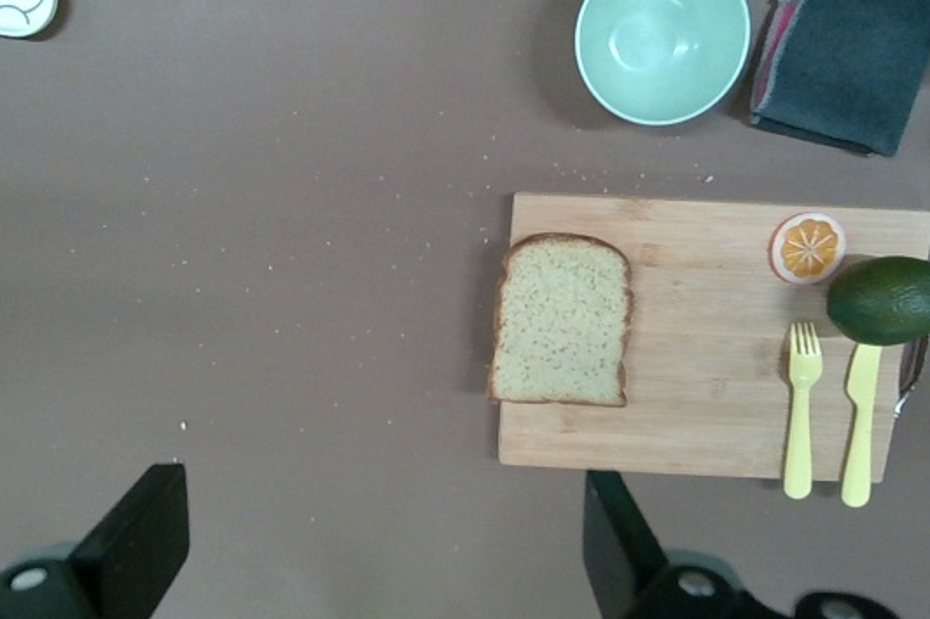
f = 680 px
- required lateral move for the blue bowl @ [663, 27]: right
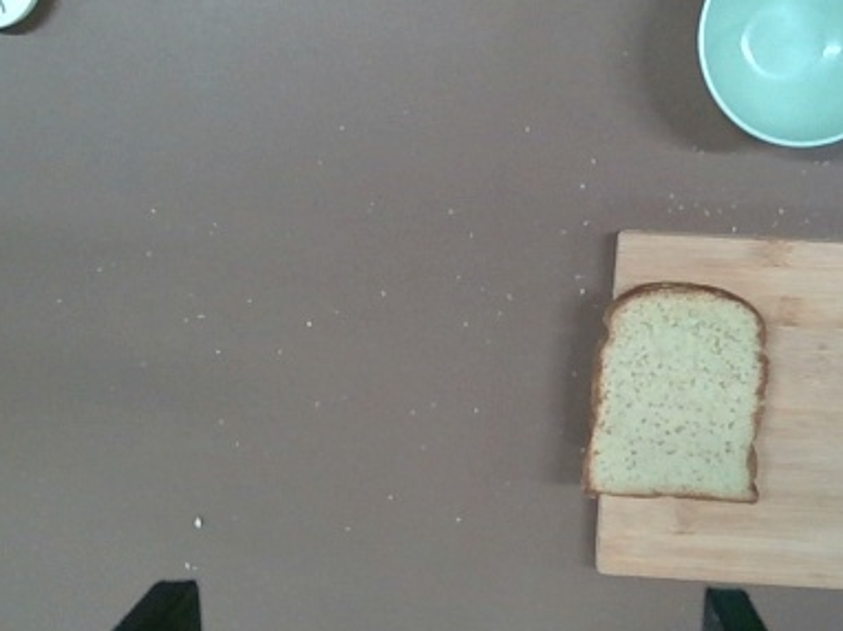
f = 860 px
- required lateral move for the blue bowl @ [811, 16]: right
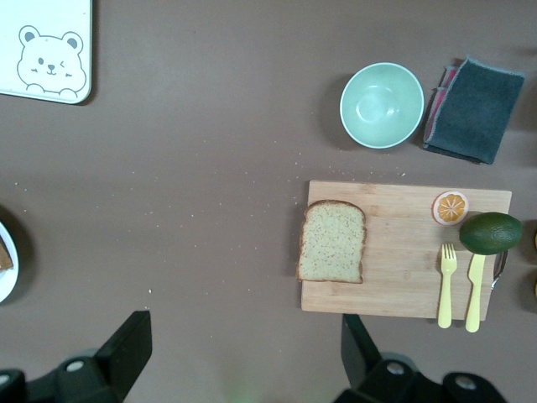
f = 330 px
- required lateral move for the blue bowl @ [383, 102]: right
